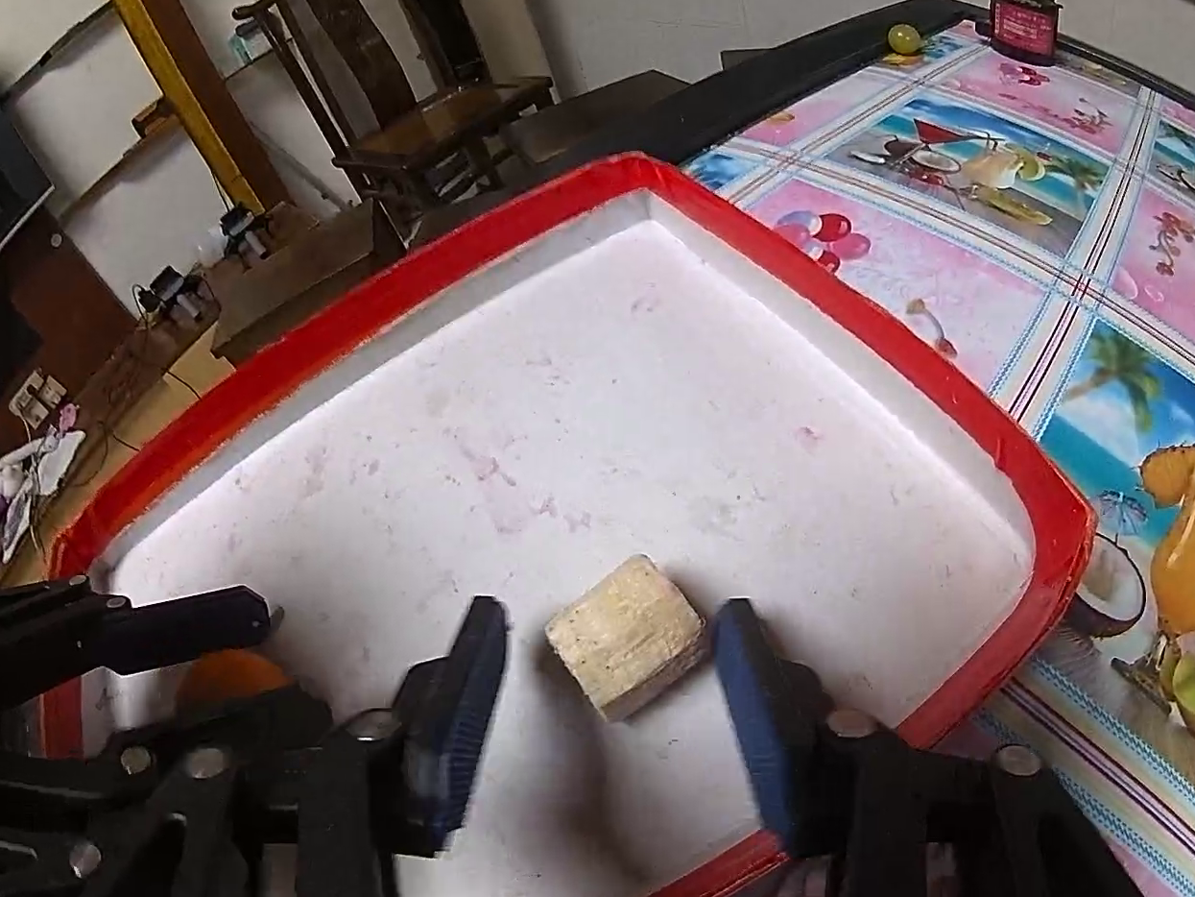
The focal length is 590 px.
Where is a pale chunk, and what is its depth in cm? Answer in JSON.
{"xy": [626, 635], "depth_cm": 11.2}
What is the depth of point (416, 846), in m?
0.07
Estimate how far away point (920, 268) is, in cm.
18.8
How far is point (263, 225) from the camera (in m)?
1.39
